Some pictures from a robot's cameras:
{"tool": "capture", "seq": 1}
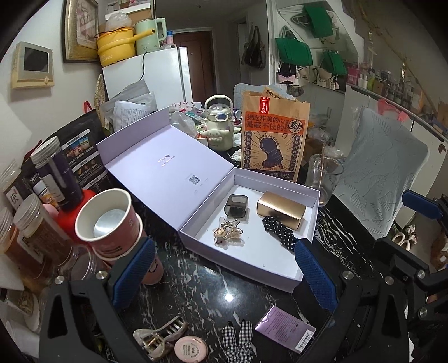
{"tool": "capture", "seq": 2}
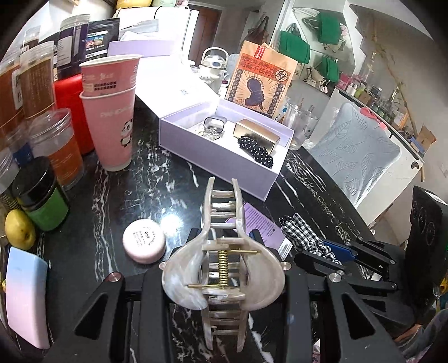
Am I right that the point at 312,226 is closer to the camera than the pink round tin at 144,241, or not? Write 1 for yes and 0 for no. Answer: 0
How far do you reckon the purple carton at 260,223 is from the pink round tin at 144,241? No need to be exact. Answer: Roughly 15 centimetres.
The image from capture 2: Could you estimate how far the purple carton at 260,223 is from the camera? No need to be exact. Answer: 22 centimetres.
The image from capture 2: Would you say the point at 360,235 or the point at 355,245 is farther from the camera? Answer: The point at 360,235 sits farther back.
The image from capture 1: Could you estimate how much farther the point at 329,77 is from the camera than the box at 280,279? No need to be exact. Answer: 145 centimetres behind.
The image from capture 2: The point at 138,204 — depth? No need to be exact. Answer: I'd estimate 22 centimetres.
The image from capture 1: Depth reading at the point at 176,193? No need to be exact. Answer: The depth is 33 centimetres.
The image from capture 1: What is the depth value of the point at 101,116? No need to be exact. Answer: About 48 centimetres from the camera.
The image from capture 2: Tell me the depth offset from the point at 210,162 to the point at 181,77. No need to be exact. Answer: Something like 8 centimetres.
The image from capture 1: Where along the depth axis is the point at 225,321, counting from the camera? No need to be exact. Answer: Around 22 centimetres.
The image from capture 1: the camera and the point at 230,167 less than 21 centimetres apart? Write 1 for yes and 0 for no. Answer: 0
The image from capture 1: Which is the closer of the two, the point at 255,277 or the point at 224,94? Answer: The point at 255,277 is closest.
